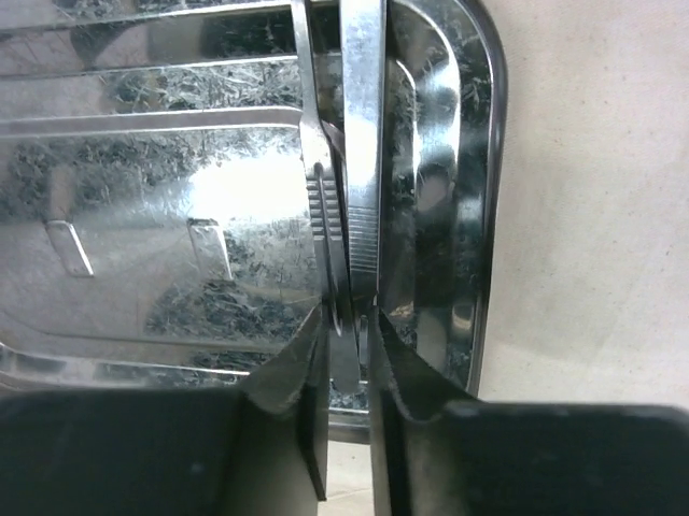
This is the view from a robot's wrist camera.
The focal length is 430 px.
The scene depth at the spot at pixel [237, 120] is 11.9 cm.
The scene depth at the spot at pixel [187, 145] is 12.6 cm.
The scene depth at the spot at pixel [317, 54] is 10.6 cm.
The scene depth at the spot at pixel [263, 378] is 8.4 cm.
The scene depth at the spot at pixel [37, 88] is 12.6 cm.
The scene depth at the spot at pixel [529, 112] is 10.8 cm.
